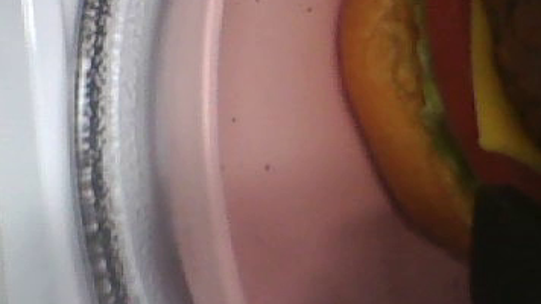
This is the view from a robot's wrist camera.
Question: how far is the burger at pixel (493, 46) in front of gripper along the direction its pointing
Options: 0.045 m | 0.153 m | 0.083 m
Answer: 0.045 m

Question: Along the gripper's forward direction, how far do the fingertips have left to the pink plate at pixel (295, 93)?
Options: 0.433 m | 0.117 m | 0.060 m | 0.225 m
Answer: 0.060 m

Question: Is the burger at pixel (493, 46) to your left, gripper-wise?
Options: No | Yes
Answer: No

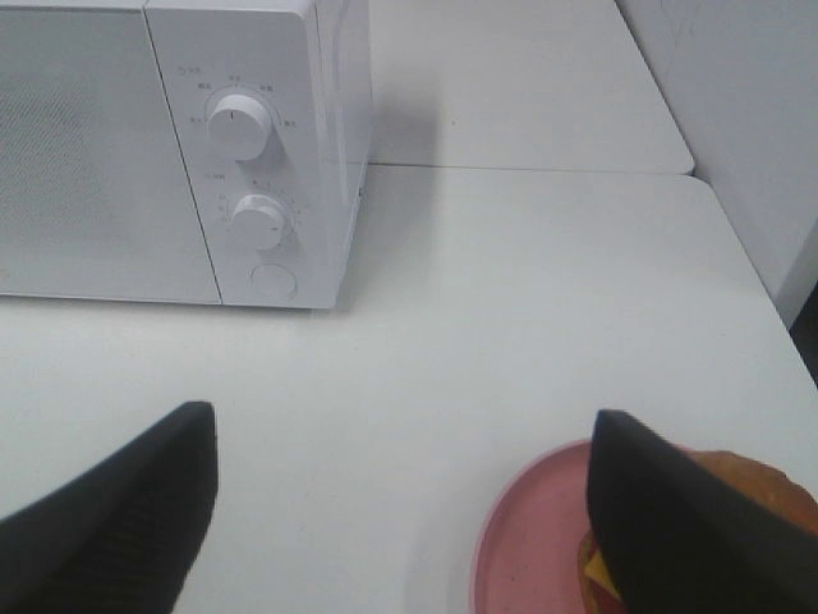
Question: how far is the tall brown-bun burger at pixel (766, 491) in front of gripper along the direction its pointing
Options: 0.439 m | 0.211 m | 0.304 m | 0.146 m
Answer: 0.146 m

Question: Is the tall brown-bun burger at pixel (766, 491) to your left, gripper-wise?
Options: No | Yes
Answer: No

